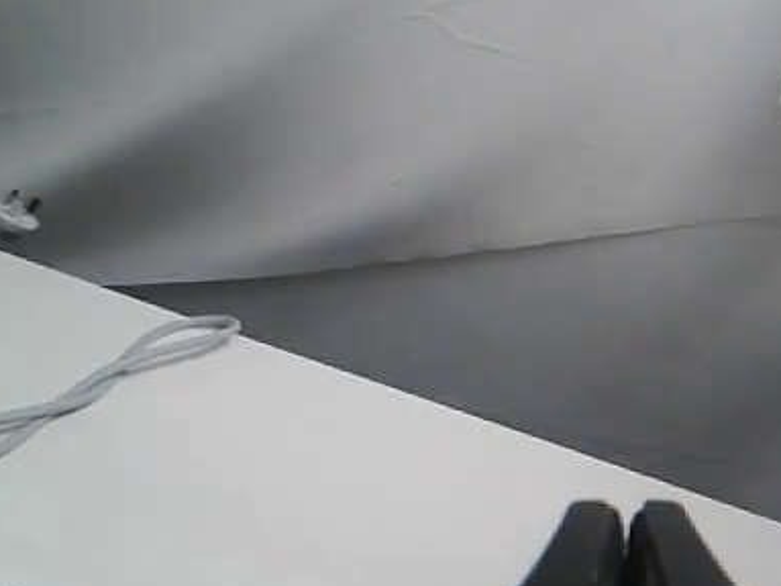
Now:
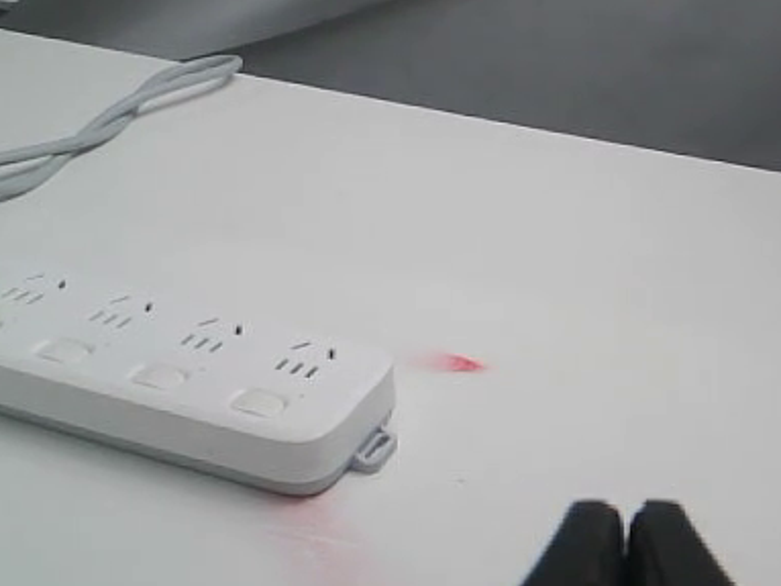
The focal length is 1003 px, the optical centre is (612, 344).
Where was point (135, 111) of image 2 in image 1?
[125, 371]
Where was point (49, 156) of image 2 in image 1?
[29, 419]
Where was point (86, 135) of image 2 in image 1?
[71, 398]
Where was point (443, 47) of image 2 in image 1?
[436, 311]
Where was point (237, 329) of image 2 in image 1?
out of view
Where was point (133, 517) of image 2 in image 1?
out of view
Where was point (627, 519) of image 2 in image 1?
on the gripper
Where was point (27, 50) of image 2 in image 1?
[33, 285]
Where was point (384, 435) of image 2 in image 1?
out of view
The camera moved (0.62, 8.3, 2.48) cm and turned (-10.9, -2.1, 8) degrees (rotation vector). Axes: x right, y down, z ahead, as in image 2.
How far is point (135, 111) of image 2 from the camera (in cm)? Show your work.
In image 1: (125, 371)
Lens distortion: small
Without the rotation = (125, 371) rotated by (10.9, 2.1, -8) degrees = (162, 245)
Shift in y = 245 - 111 = 134 px
Pixels from centre = 245 - 344 = -99 px
Depth = (focal length × move down - pixels from centre × move ahead) / shift = (1003 × 8.3 - (-99) × 2.48) / 134 = (8324.9 - (-245.52)) / 134 = 8570.42 / 134 = 64.0 cm
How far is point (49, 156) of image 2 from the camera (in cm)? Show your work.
In image 1: (29, 419)
Lens distortion: too large to triangulate
Estimated depth ≈ 58.5 cm
